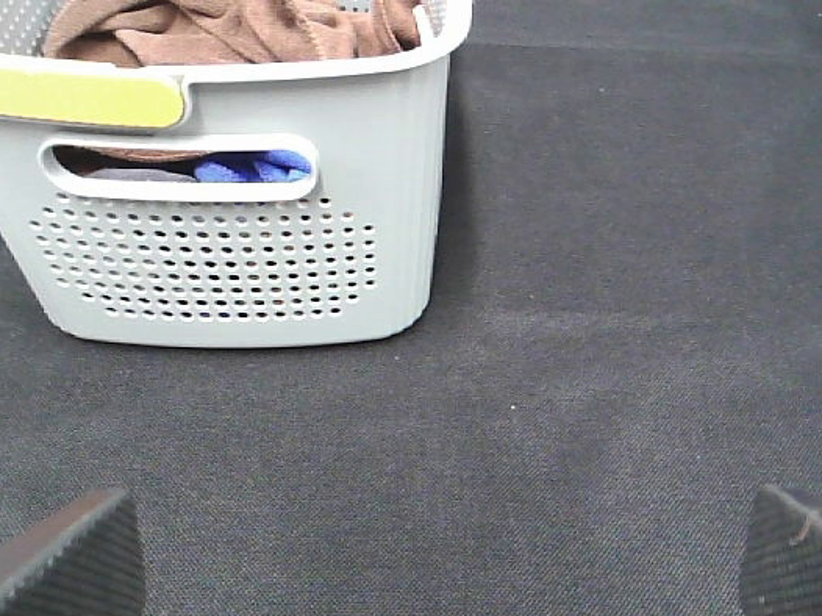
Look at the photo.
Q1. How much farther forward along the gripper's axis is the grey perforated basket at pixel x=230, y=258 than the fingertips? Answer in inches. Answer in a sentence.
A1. The fingertips would draw level with the grey perforated basket at pixel x=230, y=258 after a forward move of 11.4 inches.

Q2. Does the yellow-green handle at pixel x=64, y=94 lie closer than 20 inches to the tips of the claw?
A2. yes

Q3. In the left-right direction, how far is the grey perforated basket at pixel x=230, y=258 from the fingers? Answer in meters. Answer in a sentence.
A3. For the fingers to line up with the grey perforated basket at pixel x=230, y=258, the hand should shift 0.106 meters left.

